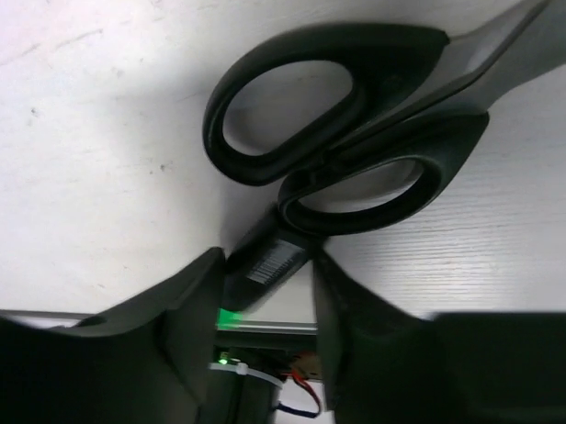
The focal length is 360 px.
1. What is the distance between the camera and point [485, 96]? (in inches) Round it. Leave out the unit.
3
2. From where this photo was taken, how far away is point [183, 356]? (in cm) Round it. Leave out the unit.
9
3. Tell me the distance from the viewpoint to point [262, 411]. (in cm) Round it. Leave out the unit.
23
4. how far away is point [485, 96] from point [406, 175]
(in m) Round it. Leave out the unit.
0.03
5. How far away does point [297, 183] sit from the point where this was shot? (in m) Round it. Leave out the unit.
0.10
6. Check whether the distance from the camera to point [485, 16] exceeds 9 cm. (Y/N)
N
